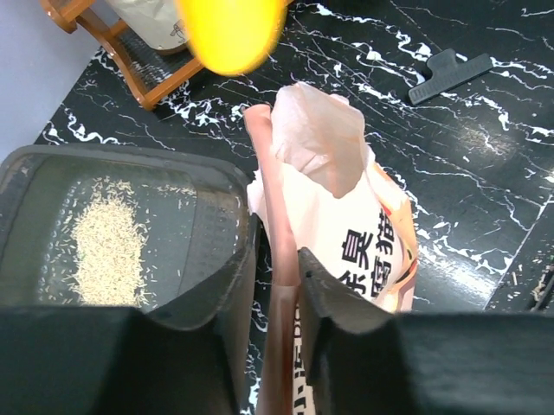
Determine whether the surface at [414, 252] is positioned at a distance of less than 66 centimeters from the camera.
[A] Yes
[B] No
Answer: A
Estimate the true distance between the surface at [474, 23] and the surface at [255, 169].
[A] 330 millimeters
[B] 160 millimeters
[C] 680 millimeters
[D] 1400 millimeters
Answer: A
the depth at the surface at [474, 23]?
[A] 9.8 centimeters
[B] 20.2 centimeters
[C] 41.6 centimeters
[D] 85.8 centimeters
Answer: C
